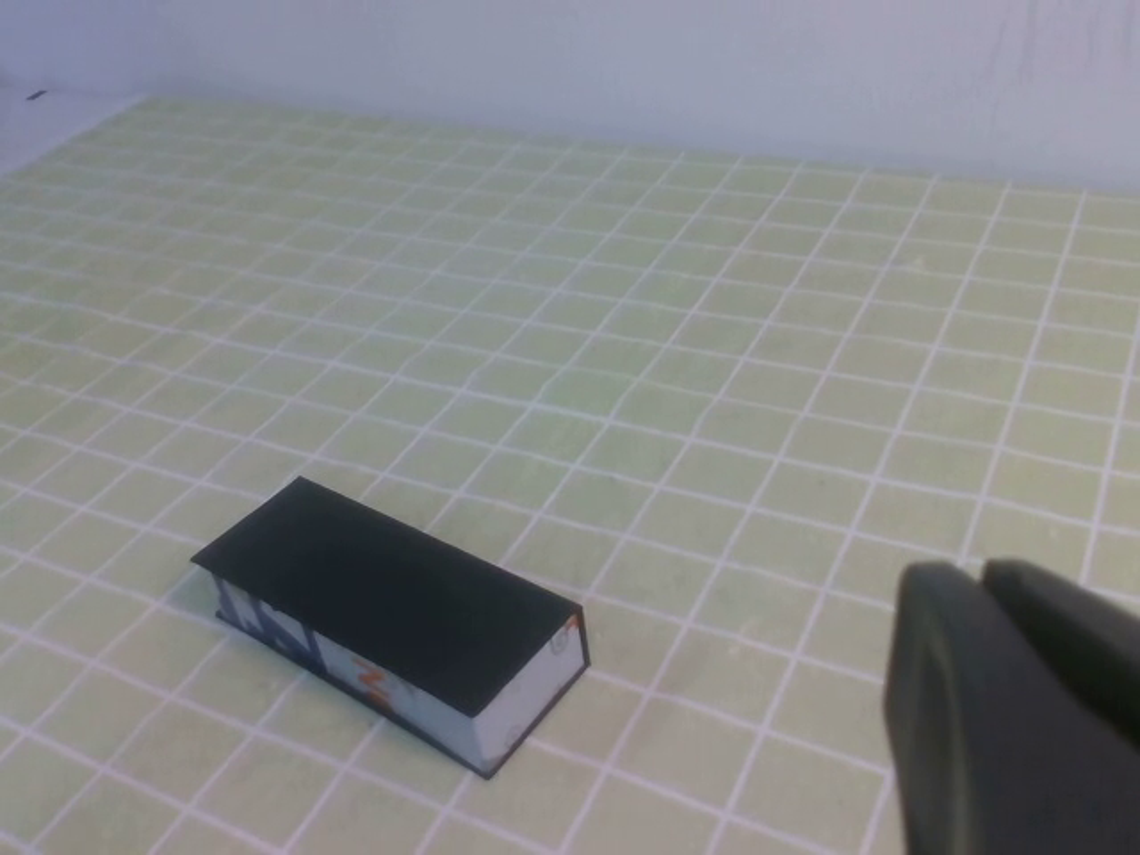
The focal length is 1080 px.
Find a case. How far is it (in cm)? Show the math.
Location: (392, 615)
Edges: (344, 689), (435, 538)
Apparent size = √((435 − 344)² + (689 − 538)²) = 176 px
Real size ≈ 7.0 cm
Depth = focal length × real size / apparent size = 1080 × 7.0 / 176 = 43.0 cm
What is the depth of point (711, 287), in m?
0.683
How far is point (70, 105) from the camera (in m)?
1.122
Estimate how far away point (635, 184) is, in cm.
81.6
